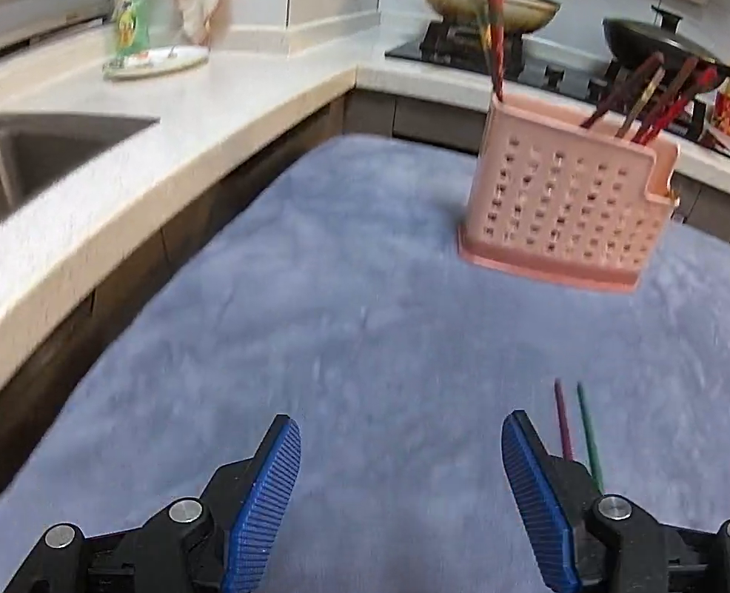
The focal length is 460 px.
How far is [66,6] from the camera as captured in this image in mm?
647

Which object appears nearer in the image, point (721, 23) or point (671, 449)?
point (671, 449)

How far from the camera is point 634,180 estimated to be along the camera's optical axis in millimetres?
314

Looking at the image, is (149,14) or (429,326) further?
(149,14)

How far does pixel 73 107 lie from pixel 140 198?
0.373 meters

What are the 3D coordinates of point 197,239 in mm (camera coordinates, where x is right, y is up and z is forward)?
(-177, 60, 455)

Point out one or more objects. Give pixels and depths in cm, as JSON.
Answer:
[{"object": "white counter", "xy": [49, 221], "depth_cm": 30.0}]

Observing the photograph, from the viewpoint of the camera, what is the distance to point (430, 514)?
0.734ft

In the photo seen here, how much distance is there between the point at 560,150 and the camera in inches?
12.34

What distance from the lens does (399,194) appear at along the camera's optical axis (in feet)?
1.575

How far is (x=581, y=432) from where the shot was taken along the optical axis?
0.268 metres

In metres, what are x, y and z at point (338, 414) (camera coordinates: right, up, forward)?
(-0.016, -0.071, 0.268)

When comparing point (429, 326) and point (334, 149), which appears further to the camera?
point (334, 149)

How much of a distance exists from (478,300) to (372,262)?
94mm

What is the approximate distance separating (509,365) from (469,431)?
67 mm

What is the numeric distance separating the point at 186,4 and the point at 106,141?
0.449 m

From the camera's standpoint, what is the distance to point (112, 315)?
1.117 ft

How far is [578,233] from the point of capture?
0.356 m
